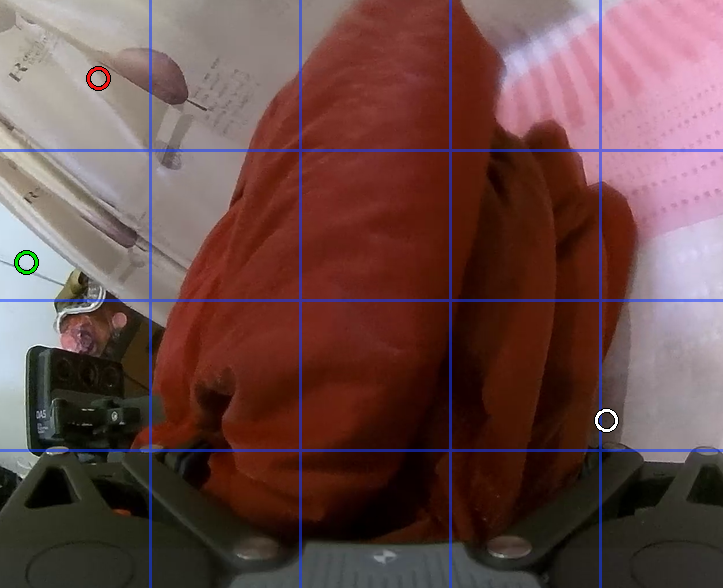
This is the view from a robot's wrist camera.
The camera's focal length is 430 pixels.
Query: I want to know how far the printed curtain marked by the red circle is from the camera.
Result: ~63.6 cm
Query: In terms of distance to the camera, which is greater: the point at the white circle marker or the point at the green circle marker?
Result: the point at the green circle marker
